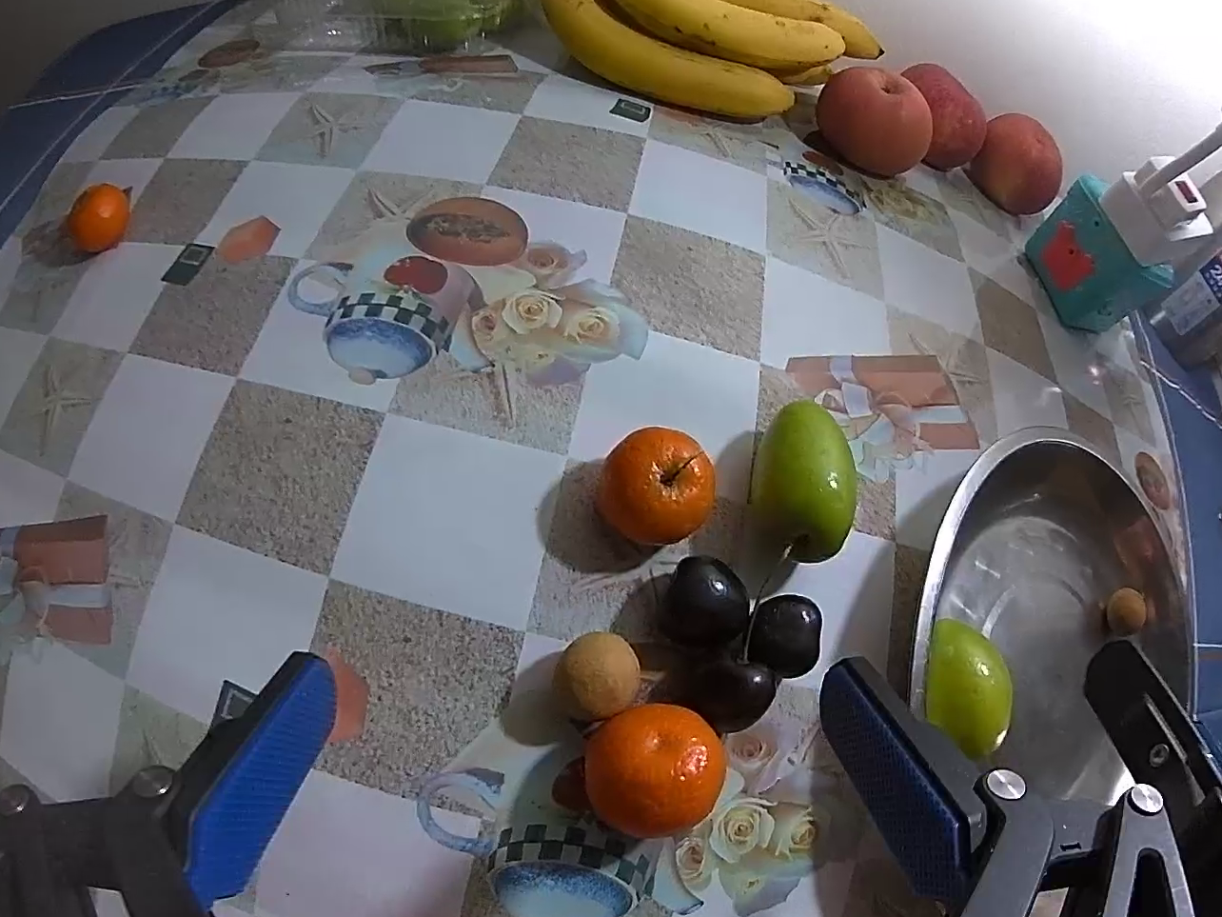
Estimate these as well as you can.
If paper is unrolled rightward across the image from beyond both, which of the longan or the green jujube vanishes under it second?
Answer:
the green jujube
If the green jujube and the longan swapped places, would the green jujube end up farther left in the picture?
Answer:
yes
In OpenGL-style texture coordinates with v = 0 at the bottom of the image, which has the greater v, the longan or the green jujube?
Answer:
the green jujube
